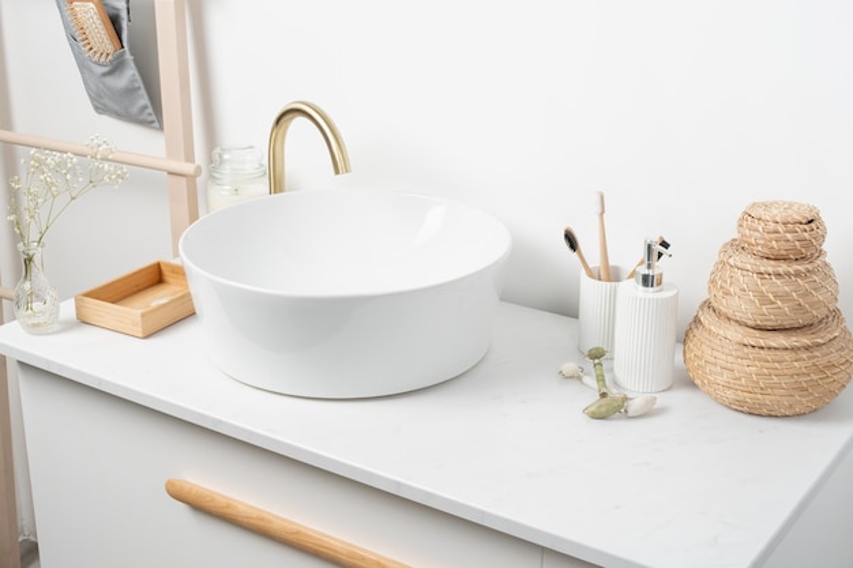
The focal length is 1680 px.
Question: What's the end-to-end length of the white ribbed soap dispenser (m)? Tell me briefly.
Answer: About 0.2 m.

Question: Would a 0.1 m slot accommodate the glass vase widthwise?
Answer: Yep

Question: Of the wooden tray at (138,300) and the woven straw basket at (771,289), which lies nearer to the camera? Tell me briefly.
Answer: That's the woven straw basket.

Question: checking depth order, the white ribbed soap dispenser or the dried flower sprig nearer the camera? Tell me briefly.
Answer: The closer one is the white ribbed soap dispenser.

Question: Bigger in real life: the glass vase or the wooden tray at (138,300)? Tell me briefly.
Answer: bigger is the wooden tray

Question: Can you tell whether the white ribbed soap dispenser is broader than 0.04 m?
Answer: Yep

